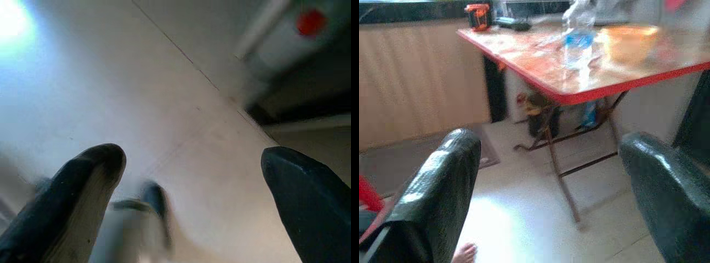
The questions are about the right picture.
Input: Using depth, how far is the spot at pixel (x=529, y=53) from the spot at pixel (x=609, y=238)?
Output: ~30.5 in.
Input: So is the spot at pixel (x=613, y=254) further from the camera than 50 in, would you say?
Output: No.
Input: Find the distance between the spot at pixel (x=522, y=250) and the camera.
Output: ~34.1 in.
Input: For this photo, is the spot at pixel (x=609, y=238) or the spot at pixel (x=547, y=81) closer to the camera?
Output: The spot at pixel (x=547, y=81).
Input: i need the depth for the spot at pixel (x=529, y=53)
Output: ~24.8 in.
